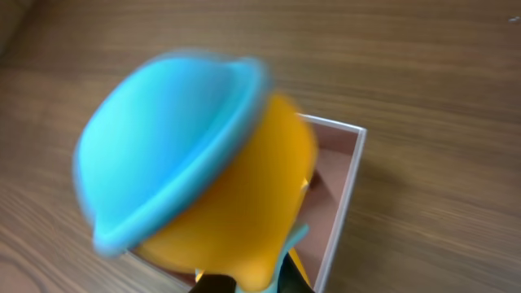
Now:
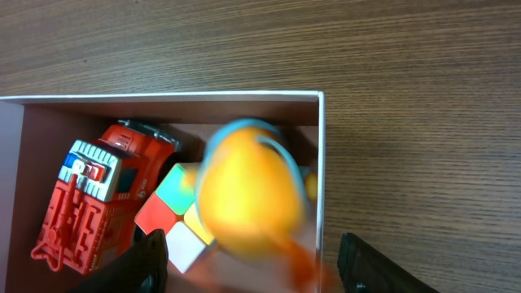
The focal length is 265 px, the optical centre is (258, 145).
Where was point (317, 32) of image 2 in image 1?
[363, 102]
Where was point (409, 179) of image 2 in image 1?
[397, 197]
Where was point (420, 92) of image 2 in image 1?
[415, 150]
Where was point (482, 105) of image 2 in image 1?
[449, 166]
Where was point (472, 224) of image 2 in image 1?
[430, 232]
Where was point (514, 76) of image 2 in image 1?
[470, 155]
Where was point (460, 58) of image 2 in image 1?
[442, 137]
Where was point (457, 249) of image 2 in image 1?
[418, 245]
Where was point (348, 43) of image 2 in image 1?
[379, 112]
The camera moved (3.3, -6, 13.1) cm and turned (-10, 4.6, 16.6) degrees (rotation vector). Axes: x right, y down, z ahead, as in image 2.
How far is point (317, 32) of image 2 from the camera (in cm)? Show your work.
Same point in image 1: (363, 102)
Lens distortion: small
Corrected for the turn = (363, 102) rotated by (10, -4.6, -16.6) degrees = (321, 29)
Shift in x = 321 - 317 = 4 px, too small to triangulate
Depth by eye ≈ 20.0 cm
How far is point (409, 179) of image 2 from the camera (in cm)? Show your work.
Same point in image 1: (397, 197)
Lens distortion: small
Corrected for the turn = (397, 197) rotated by (10, -4.6, -16.6) degrees = (372, 113)
Shift in y = 113 - 179 = -66 px
Pixels from centre = 113 - 145 = -32 px
Depth = (focal length × move down - pixels from centre × move ahead) / shift = (265 × (-6) - (-32) × 13.1) / (-66) = (-1590 - (-419.2)) / (-66) = -1170.8 / (-66) = 17.7 cm
